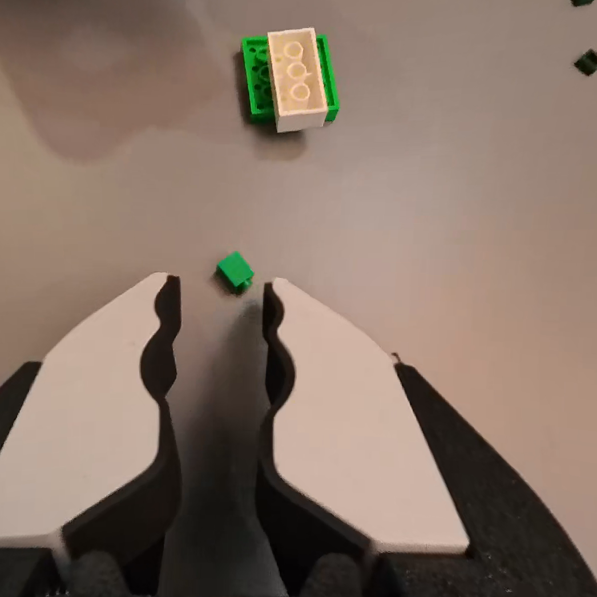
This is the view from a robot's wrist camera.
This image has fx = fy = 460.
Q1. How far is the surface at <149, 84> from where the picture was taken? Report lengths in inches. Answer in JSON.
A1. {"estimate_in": 6.5}

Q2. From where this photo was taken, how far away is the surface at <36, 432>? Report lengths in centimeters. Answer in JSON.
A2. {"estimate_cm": 7.0}

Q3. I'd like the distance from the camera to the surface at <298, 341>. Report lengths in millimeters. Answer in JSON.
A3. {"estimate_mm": 101}

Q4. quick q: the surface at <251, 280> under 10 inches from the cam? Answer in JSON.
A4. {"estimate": true}

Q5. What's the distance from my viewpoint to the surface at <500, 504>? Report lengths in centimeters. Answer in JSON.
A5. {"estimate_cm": 7.2}

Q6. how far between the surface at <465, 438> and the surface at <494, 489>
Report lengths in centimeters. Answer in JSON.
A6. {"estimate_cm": 1.0}

